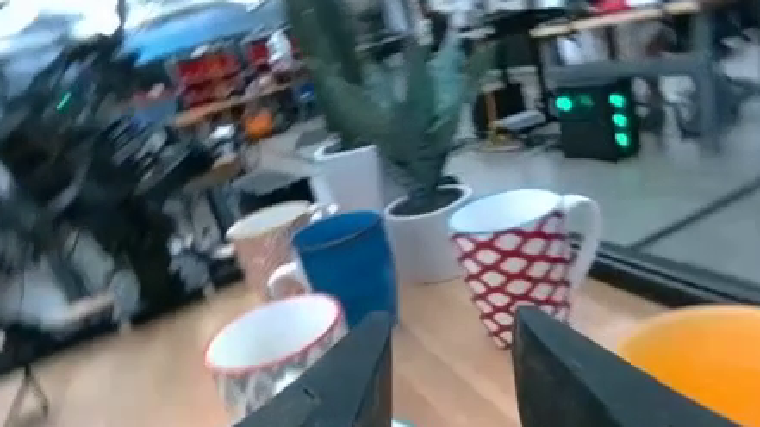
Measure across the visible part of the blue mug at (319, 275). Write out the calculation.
Actual span ≈ 11.3 cm
Edges: (267, 289), (391, 258)
Span in pixels = sqrt((391 - 267)^2 + (289 - 258)^2) = 128 px
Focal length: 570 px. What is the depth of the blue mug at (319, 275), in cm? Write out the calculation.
Depth = focal length * actual span / span in pixels = 570 * 11.3 / 128 = 50.3 cm
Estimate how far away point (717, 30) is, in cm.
311.4
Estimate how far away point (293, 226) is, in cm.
54.8
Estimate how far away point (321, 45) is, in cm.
62.6
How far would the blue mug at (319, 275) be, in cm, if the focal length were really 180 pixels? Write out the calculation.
Depth = focal length * actual span / span in pixels = 180 * 11.3 / 128 = 15.9 cm
